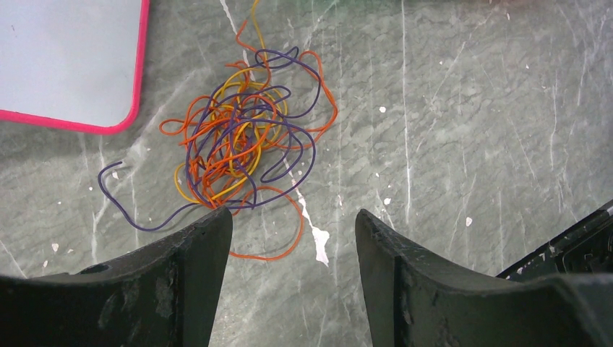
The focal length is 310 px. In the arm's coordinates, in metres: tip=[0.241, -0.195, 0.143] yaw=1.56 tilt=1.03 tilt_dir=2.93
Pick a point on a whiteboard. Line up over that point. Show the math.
Whiteboard: pixel (71, 40)
Going straight down, the gripper lands at: (251, 210)
Gap right in the image ≈ -0.129 m
Gap up in the image ≈ 0.111 m
Image right, in the arm's axes = (cos(yaw), sin(yaw)) = (cos(1.56), sin(1.56)) = (0.011, 1.000)
Image up, in the arm's axes = (-sin(yaw), cos(yaw)) = (-1.000, 0.011)
Move = gap right * image right + gap up * image up = -0.129 * (0.011, 1.000) + 0.111 * (-1.000, 0.011) = (-0.112, -0.128) m
New position = tip + move = (0.241, -0.195) + (-0.112, -0.128) = (0.129, -0.323) m
Distance to move = sqrt((-0.112)^2 + (-0.128)^2) = 0.170 m
Lined up already (within 0.02 m)? 0.170 >= 0.02, so no
